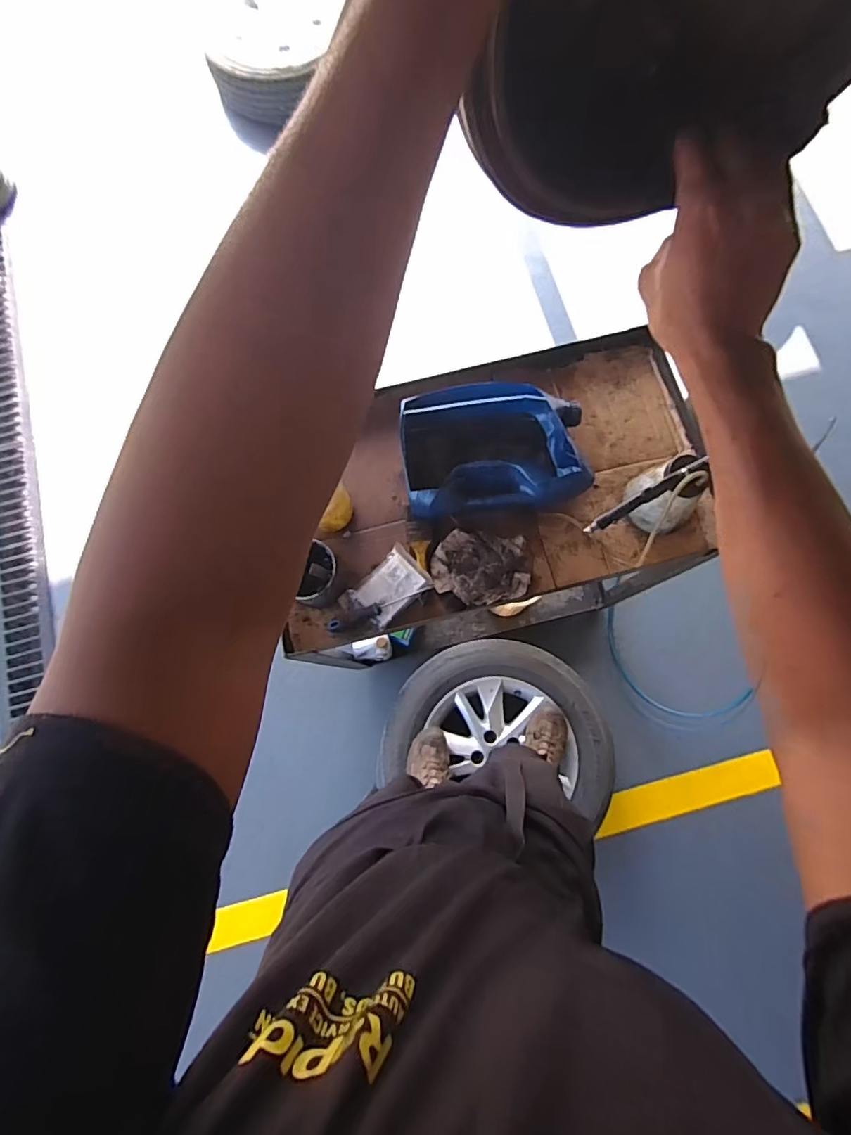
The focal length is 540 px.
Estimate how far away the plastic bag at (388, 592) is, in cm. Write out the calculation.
Edges: (362, 608), (415, 560)
Actual size ≈ 12.6 cm
Apparent size = sqrt((415 - 362)^2 + (608 - 560)^2) = 72 px
Depth = focal length * actual size / apparent size = 540 * 12.6 / 72 = 94.5 cm
